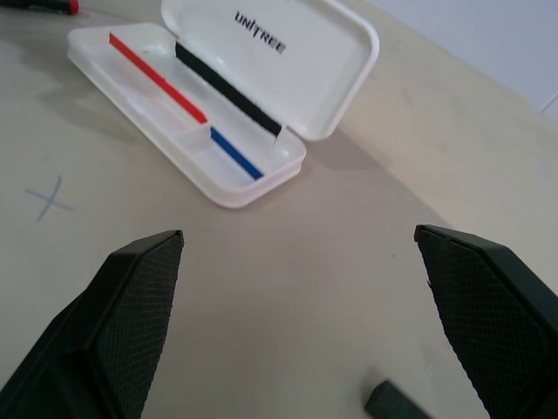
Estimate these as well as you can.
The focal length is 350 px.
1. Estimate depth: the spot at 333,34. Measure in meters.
0.228
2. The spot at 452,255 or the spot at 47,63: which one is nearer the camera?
spot at 452,255
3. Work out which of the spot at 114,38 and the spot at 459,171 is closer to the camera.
spot at 114,38
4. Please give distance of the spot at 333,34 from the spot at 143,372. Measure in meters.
0.228
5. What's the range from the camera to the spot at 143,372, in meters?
0.072
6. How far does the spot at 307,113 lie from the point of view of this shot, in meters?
0.262
